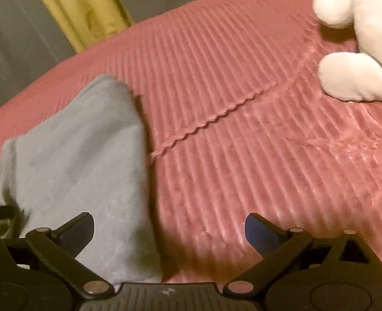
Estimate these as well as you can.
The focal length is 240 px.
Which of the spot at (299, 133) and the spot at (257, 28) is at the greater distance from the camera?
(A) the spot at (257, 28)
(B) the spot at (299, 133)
(A)

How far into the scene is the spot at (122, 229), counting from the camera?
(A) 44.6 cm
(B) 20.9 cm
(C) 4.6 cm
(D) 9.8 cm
(B)

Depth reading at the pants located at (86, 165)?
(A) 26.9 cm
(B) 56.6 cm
(A)

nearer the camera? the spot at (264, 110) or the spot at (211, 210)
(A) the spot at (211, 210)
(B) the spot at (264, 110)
(A)

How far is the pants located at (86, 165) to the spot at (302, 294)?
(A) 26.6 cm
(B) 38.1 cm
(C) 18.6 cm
(A)

